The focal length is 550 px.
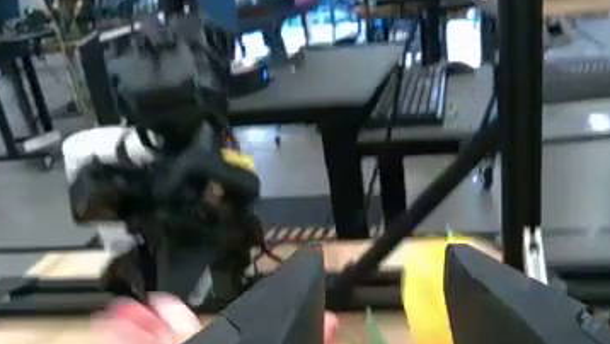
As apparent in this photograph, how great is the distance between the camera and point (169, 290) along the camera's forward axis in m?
0.402

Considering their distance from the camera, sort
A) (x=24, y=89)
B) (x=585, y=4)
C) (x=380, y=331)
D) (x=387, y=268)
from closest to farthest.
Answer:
(x=380, y=331) < (x=387, y=268) < (x=585, y=4) < (x=24, y=89)

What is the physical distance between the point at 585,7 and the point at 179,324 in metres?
2.014

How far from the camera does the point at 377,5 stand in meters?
3.078

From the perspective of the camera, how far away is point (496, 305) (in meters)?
0.082

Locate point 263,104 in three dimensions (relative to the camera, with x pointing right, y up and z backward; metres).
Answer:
(-0.081, 0.135, -1.119)

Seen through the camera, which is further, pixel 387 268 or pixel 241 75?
pixel 241 75

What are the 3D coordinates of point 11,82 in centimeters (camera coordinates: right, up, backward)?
(-224.0, 68.3, -436.2)

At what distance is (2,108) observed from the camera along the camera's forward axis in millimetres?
4374

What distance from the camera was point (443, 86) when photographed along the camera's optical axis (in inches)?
52.45

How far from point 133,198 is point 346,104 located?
2.256ft

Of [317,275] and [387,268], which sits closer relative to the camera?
[317,275]

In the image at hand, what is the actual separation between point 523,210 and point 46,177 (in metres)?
4.734

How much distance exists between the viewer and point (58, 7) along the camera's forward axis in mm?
4150

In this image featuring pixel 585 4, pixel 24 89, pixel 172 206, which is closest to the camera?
pixel 172 206

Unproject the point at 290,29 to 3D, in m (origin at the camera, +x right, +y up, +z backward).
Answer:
(-0.034, 0.361, -1.414)

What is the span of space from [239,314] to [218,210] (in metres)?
0.350

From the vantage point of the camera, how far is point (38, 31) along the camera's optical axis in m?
4.200

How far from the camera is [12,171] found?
499.9 cm

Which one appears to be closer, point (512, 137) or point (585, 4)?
point (512, 137)

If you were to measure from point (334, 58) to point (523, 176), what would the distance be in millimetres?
912

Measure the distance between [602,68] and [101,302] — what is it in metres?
1.831

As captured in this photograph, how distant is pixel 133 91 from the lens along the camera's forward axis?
0.432m
